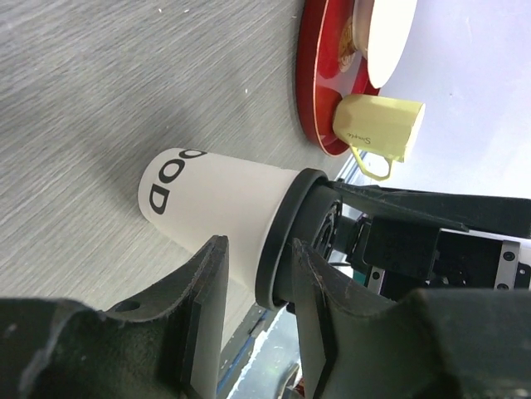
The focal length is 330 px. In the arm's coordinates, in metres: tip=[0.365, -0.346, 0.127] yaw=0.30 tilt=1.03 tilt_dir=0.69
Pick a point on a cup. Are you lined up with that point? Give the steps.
Cup: pixel (380, 126)
Going straight down, the gripper lands at: (109, 179)
Error right in the picture ≈ 0.337 m
Error up in the picture ≈ -0.046 m (as if seen from straight overhead; perspective puts the point's pixel above the landing spot)
Picture right, in the arm's axes = (cos(yaw), sin(yaw)) = (cos(0.30), sin(0.30)) = (0.955, 0.296)
Picture up, in the arm's axes = (-sin(yaw), cos(yaw)) = (-0.296, 0.955)
Move = error right · picture right + error up · picture up = 0.337 · (0.955, 0.296) + (-0.046) · (-0.296, 0.955) = (0.335, 0.056) m
Target = tip + move = (0.365, -0.346) + (0.335, 0.056) = (0.700, -0.290) m
Distance to move = √(0.335² + 0.056²) = 0.340 m
Lined up (within 0.02 m)? 0.340 ≥ 0.02, so no
